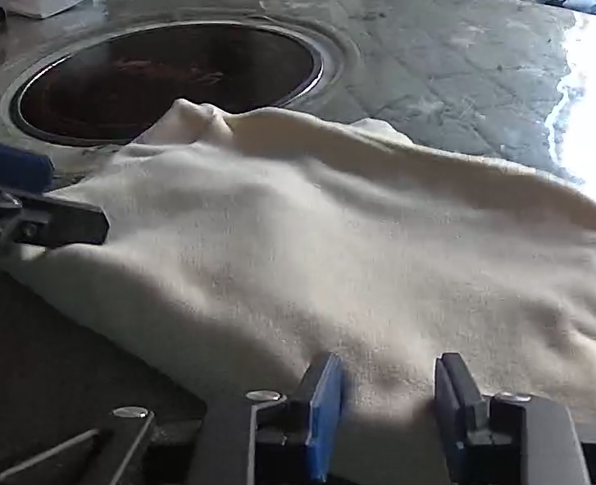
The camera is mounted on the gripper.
Prompt: Could you work out the distance between point (337,139) and point (325,390)?
a: 33.7 cm
b: 118.4 cm
c: 17.9 cm
d: 63.1 cm
Response: c

Prompt: Could you work out the distance between point (348,472) and point (30,343)?
a: 33.8 cm
b: 13.8 cm
c: 21.6 cm
Response: b

Prompt: Could you work out the distance between point (431,140) and point (143,180)?
a: 15.9 cm
b: 22.7 cm
c: 11.1 cm
d: 32.6 cm
Response: a

Prompt: What's the z-distance of point (3,400) from the camera?
a: 12.7 cm
b: 19.6 cm
c: 8.2 cm
d: 5.3 cm
Response: b

Prompt: depth from camera for point (30,343)
a: 21.8 cm
b: 13.1 cm
c: 7.8 cm
d: 4.7 cm
Response: a

